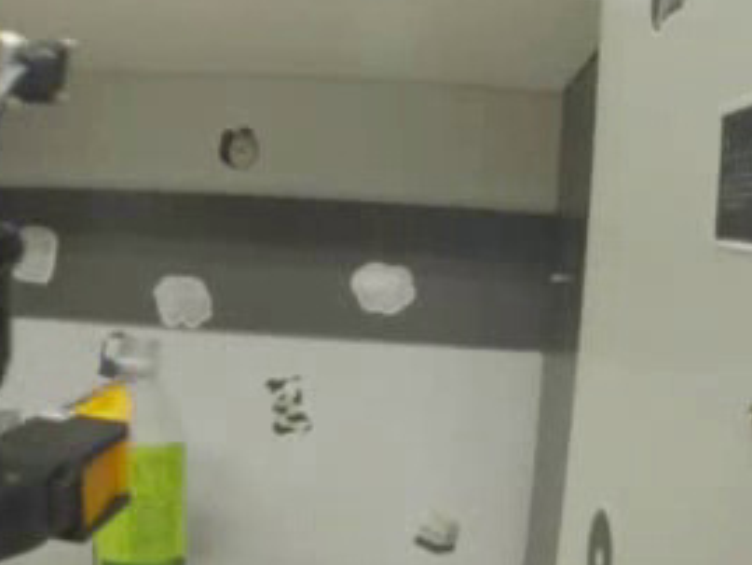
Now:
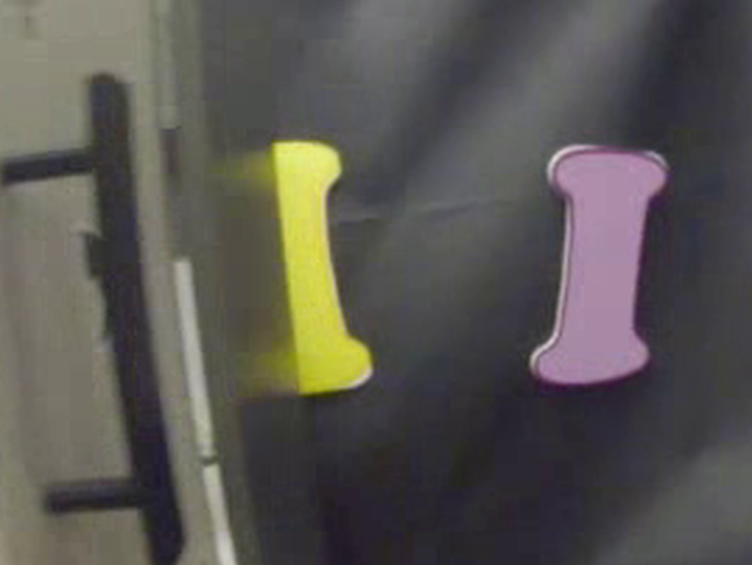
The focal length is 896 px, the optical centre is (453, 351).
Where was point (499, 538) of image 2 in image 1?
out of view
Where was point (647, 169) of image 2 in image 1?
out of view
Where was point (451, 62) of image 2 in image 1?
hidden
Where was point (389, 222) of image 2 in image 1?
hidden
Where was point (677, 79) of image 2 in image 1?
out of view
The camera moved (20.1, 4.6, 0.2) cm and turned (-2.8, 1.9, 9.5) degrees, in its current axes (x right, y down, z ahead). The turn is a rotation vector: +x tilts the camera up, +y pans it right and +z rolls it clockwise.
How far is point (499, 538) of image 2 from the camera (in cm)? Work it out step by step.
Same point in image 1: out of view, so can't triangulate
Estimated depth: about 101.5 cm
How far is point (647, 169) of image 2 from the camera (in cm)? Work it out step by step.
Same point in image 1: out of view, so can't triangulate
Estimated depth: about 96.7 cm
